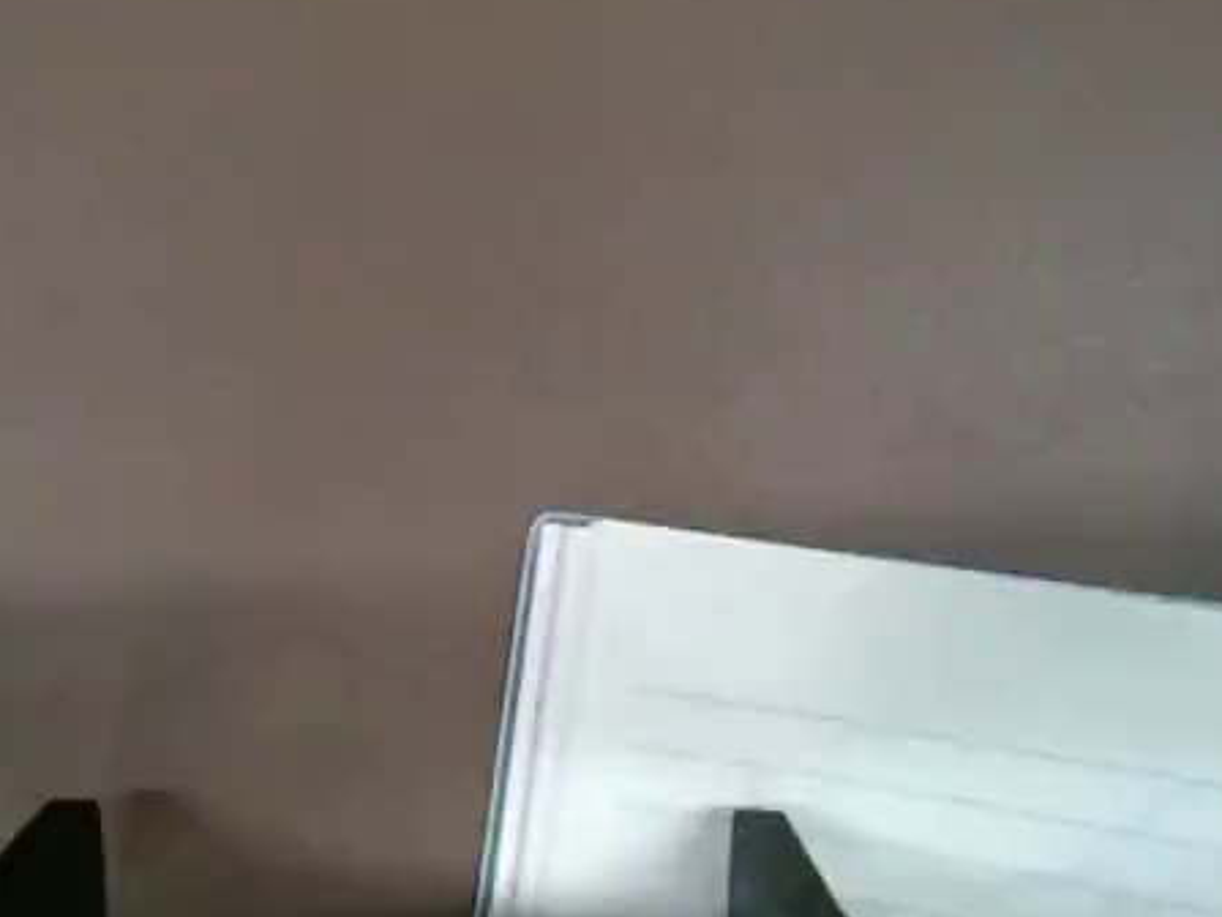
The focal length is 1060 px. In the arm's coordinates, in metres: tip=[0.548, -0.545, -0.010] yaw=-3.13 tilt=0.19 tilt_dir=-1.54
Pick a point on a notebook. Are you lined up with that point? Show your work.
Notebook: at (1067, 787)
Going straight down, the gripper lands at: (420, 819)
Error right in the image ~ 0.088 m
Error up in the image ~ 0.008 m
Image right, in the arm's axes = (cos(yaw), sin(yaw)) = (cos(-3.13), sin(-3.13)) = (-1.000, -0.012)
Image up, in the arm's axes = (-sin(yaw), cos(yaw)) = (0.012, -1.000)
Move = error right * image right + error up * image up = 0.088 * (-1.000, -0.012) + 0.008 * (0.012, -1.000) = (-0.088, -0.009) m
Target = tip + move = (0.548, -0.545) + (-0.088, -0.009) = (0.460, -0.554) m
Distance to move = sqrt((-0.088)**2 + (-0.009)**2) = 0.088 m
Lined up (within 0.02 m)? 0.088 >= 0.02, so no
